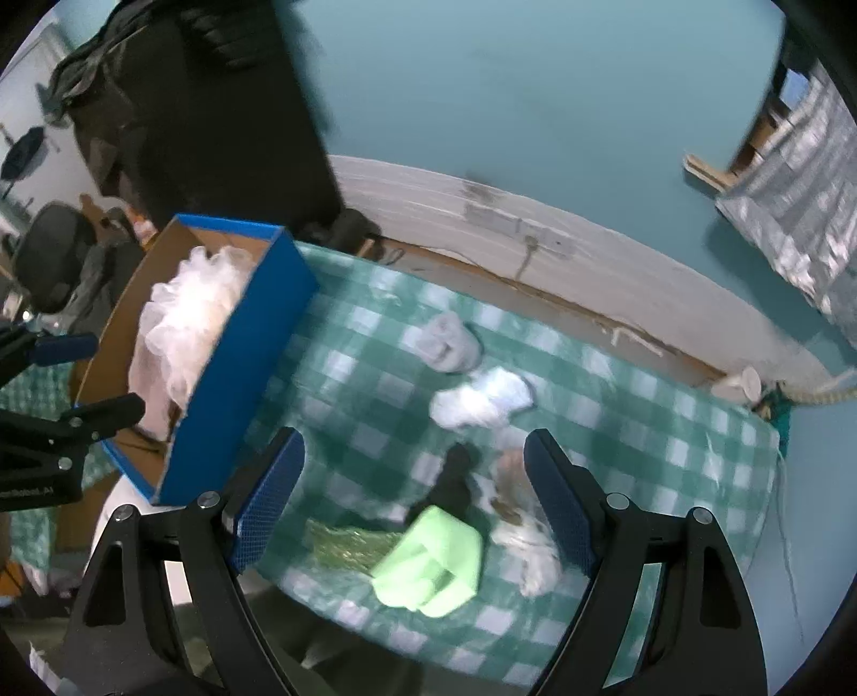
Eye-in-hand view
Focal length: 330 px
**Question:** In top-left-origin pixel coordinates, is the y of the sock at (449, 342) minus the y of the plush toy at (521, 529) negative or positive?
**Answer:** negative

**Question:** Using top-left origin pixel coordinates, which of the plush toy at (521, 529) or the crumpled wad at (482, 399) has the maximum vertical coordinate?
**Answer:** the plush toy

